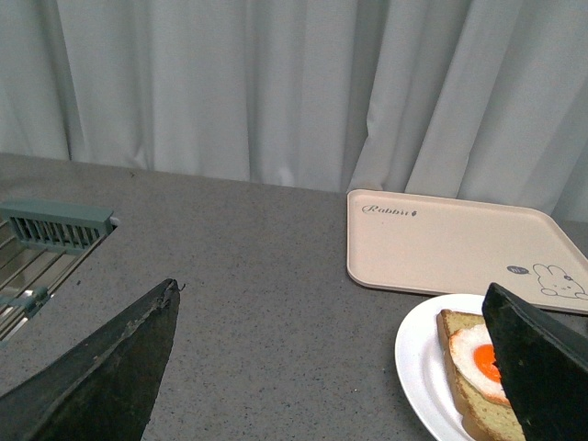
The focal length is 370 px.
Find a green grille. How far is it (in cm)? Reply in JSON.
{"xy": [50, 234], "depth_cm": 61.5}
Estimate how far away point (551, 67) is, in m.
0.545
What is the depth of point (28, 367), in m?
0.373
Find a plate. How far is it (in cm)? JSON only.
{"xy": [418, 359], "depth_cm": 38.0}
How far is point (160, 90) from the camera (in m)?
0.654
